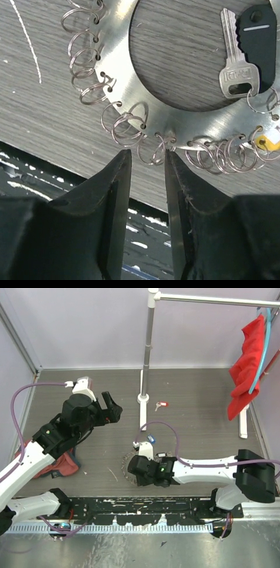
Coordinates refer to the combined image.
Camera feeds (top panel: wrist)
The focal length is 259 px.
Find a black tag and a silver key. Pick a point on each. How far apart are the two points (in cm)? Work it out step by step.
Black tag: pixel (259, 34), depth ≈ 14.7 cm
Silver key: pixel (238, 63), depth ≈ 15.4 cm
Gap in the image plane ≈ 1.8 cm
Depth gap = 15.4 − 14.7 = 0.7 cm
Total distance = √(gap in the image plane² + depth gap²) = √(1.8² + 0.7²) = 1.9 cm
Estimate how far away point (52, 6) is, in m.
0.17
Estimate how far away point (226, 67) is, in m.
0.16
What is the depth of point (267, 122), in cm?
16.2
